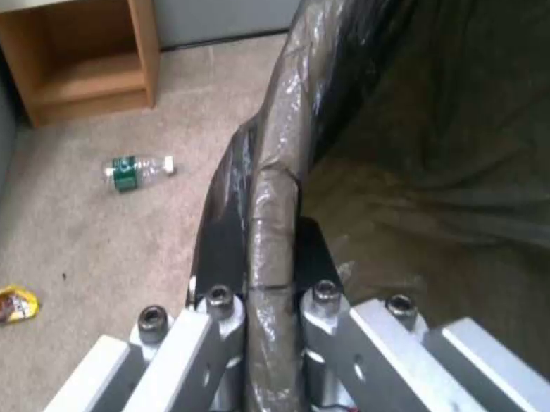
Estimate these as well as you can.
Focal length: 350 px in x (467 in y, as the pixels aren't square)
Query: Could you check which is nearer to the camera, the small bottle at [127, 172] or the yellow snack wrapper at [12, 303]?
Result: That would be the yellow snack wrapper.
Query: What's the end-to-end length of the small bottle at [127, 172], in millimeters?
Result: Estimated 168 mm.
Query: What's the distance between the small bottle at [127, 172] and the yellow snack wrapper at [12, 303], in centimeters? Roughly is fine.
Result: 32 cm
